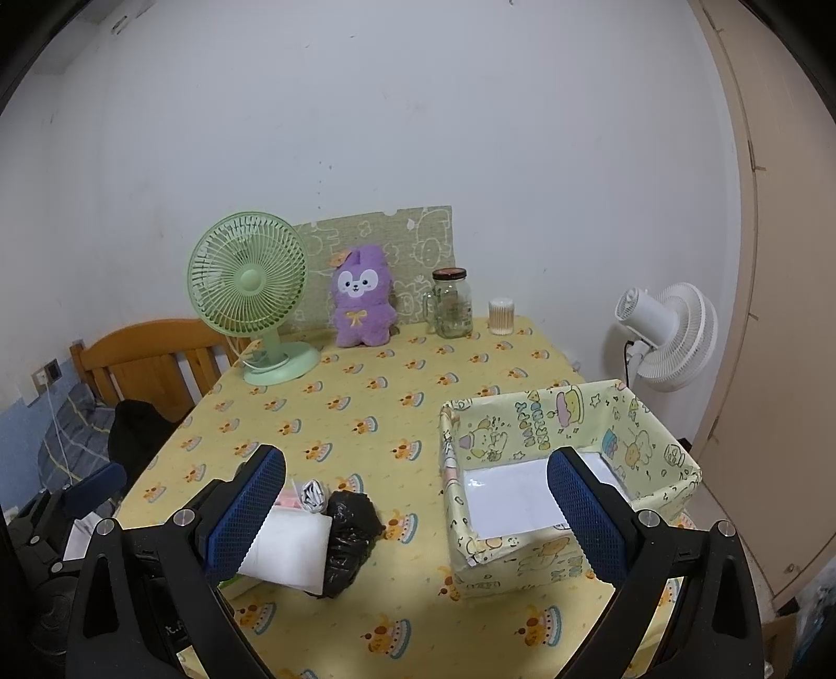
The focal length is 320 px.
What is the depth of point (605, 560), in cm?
6.2
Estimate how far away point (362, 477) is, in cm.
34.9
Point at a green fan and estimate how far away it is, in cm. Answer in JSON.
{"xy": [248, 265], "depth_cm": 45.1}
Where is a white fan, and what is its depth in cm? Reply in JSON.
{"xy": [674, 324], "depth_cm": 58.6}
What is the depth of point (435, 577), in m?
0.23
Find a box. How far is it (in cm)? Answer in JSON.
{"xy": [593, 416], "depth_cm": 30.0}
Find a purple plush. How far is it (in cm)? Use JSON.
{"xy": [361, 286], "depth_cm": 66.3}
